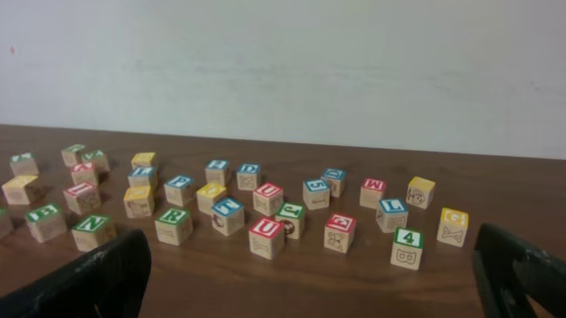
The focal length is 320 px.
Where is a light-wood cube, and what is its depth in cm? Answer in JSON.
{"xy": [266, 232], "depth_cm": 35.6}
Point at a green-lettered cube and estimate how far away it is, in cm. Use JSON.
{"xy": [95, 230], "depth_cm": 35.6}
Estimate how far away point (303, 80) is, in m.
0.603
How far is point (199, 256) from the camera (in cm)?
36.4
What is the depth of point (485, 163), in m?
0.581
